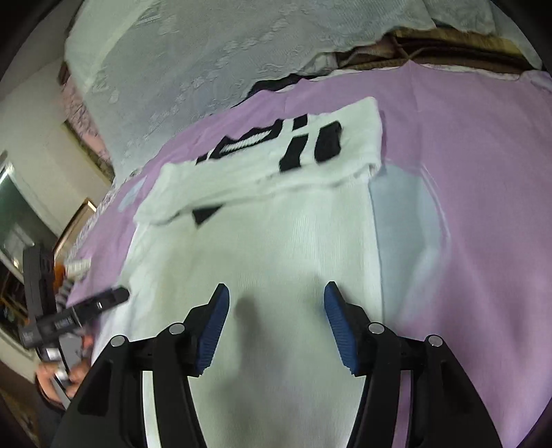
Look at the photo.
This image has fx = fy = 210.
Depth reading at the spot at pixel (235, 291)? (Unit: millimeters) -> Roughly 139 mm.
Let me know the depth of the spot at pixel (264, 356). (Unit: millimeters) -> Roughly 101 mm.
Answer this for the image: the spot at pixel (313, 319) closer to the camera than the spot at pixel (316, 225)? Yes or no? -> Yes.
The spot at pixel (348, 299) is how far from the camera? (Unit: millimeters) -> Roughly 105 mm.
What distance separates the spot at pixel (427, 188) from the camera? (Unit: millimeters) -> Roughly 125 mm.
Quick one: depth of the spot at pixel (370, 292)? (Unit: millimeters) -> Roughly 102 mm.
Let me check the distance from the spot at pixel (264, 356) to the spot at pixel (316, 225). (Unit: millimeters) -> Roughly 92 mm.
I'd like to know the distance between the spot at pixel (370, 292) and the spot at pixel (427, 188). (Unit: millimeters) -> Roughly 92 mm.
